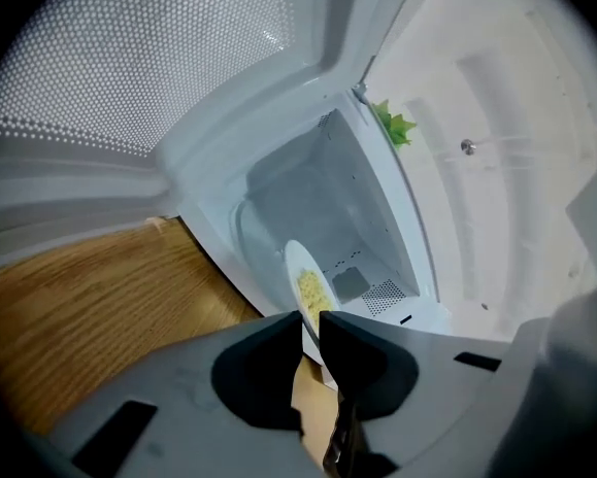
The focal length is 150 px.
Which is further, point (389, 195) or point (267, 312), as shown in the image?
point (267, 312)

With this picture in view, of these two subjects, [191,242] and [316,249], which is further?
[316,249]

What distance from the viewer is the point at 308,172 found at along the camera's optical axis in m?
0.369

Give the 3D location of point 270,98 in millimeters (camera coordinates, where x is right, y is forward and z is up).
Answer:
(-21, 88, 101)

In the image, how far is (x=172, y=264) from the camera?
140 mm

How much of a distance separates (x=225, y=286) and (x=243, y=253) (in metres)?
0.054

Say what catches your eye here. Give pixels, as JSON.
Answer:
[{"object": "plate", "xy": [296, 258]}]

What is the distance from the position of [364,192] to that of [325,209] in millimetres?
149

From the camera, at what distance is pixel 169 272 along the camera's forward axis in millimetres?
132

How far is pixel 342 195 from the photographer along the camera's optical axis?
0.364m

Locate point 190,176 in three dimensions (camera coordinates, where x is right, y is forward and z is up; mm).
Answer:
(-99, 122, 56)

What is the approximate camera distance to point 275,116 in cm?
10.9

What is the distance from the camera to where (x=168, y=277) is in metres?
0.128

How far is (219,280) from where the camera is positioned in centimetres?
19.3

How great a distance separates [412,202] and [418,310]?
0.176 metres

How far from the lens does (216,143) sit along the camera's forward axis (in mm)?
106

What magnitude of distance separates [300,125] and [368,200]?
18.7 centimetres

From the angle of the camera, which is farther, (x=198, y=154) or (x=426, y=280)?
(x=426, y=280)
